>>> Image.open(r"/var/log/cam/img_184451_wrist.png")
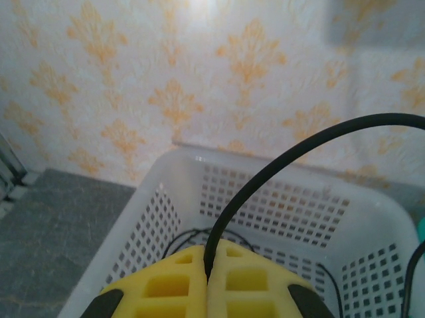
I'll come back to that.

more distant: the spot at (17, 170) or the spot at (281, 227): the spot at (17, 170)
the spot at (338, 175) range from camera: 29.0 centimetres
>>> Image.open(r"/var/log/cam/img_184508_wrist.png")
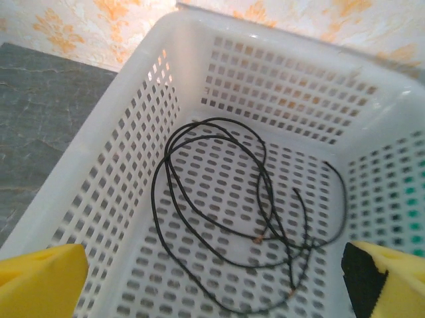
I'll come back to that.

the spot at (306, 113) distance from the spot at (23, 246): 26.8 centimetres
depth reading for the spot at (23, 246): 12.8 centimetres
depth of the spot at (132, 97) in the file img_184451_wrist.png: 27.9 centimetres
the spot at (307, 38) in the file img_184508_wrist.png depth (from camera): 24.8 centimetres
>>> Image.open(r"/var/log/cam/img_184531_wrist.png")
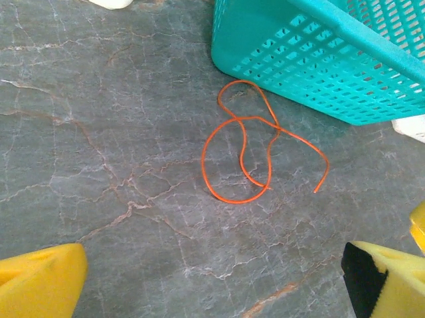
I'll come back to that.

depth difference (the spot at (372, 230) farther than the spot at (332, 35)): 10.1 centimetres
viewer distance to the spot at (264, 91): 24.9 centimetres
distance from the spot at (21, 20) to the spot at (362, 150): 33.1 centimetres
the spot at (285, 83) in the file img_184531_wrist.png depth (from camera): 22.4 centimetres
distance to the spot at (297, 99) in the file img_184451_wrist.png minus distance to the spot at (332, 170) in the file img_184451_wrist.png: -5.0 centimetres
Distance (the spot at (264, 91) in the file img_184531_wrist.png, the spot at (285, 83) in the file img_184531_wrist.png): 2.9 centimetres
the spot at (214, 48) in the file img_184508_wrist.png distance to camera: 25.6 centimetres
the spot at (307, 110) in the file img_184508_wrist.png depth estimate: 28.0 centimetres
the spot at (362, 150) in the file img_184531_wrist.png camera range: 29.4 centimetres
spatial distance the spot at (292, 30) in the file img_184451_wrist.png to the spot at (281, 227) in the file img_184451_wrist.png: 22.1 centimetres
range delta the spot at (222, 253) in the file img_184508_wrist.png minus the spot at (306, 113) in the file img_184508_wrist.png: -4.8 centimetres
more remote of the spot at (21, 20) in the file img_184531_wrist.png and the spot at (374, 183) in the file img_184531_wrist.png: the spot at (374, 183) in the file img_184531_wrist.png
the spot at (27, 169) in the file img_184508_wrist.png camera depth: 25.2 centimetres
